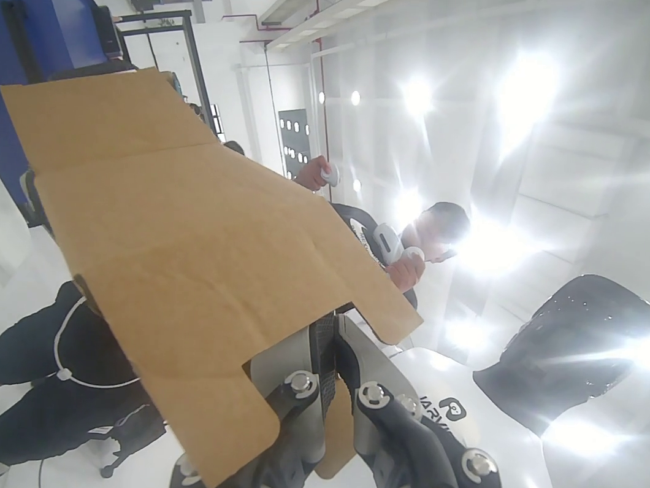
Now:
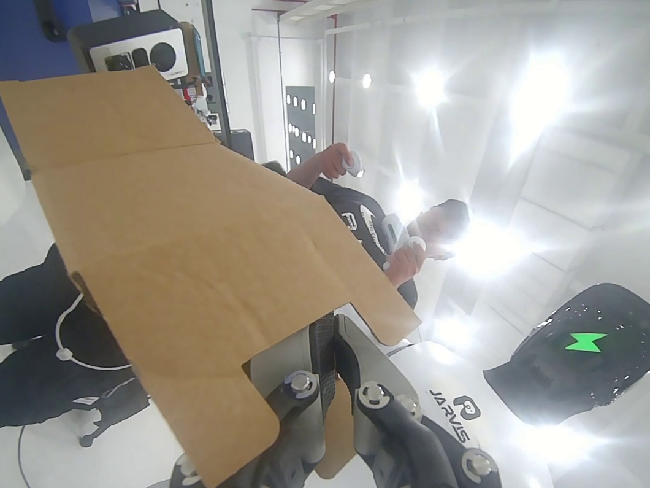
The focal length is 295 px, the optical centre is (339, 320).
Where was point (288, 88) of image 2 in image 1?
[281, 113]
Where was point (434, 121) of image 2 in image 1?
[422, 129]
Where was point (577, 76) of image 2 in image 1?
[562, 70]
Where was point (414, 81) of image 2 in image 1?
[402, 92]
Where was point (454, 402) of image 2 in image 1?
[439, 405]
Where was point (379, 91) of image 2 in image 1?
[368, 106]
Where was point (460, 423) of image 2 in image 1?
[446, 425]
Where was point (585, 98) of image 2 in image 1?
[575, 93]
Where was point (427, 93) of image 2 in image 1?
[416, 103]
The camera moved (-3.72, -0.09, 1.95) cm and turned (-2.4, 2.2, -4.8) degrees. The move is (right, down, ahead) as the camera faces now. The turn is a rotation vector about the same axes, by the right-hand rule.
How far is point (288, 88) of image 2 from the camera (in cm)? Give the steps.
Same point in image 1: (281, 113)
Lens distortion: too large to triangulate
Estimated depth ≈ 641.0 cm
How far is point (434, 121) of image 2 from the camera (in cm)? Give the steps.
Same point in image 1: (422, 129)
Lens distortion: small
Without the rotation = (422, 129) rotated by (2.4, -2.2, 4.8) degrees = (428, 121)
Parallax in x = 428 - 434 = -6 px, too small to triangulate
Estimated depth ≈ 510.1 cm
